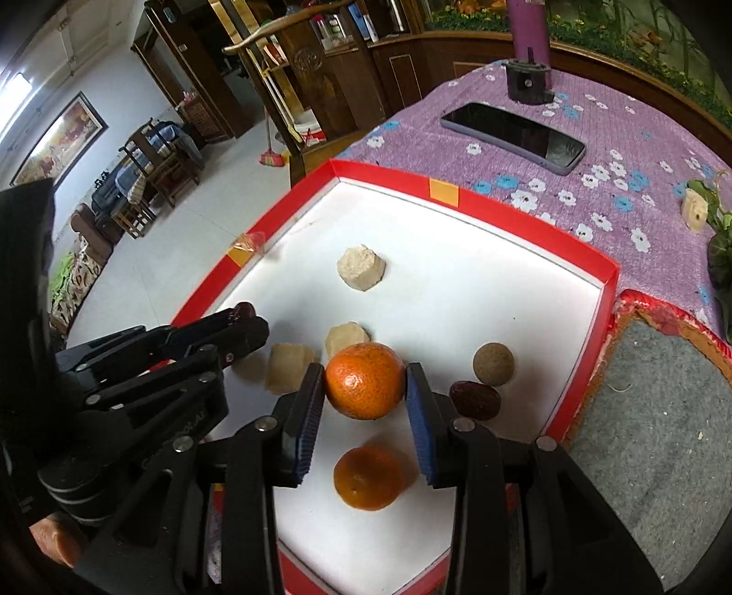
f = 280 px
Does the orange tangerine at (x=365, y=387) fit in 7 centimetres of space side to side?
Yes.
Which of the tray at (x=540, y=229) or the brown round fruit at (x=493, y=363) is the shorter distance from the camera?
The brown round fruit.
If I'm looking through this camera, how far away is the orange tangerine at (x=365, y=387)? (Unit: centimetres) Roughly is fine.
About 10 centimetres.
